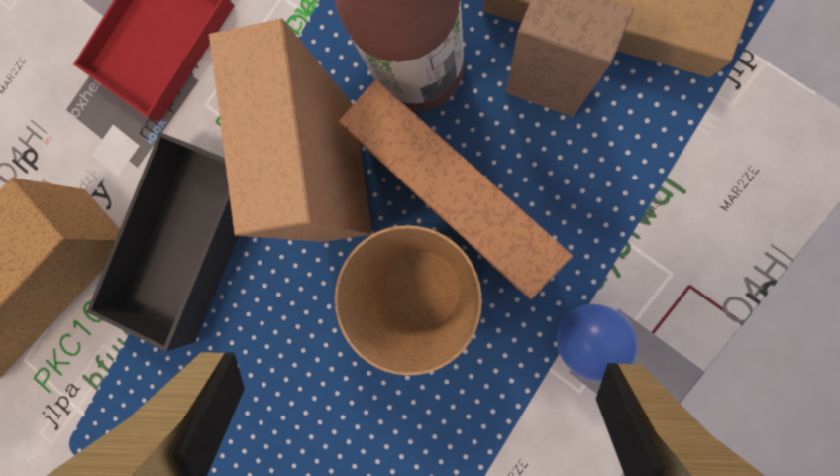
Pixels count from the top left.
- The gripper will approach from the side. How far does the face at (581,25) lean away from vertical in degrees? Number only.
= 90
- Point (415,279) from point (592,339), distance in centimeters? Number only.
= 10
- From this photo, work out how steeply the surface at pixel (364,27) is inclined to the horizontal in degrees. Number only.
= 59
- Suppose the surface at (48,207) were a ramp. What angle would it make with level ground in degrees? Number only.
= 90
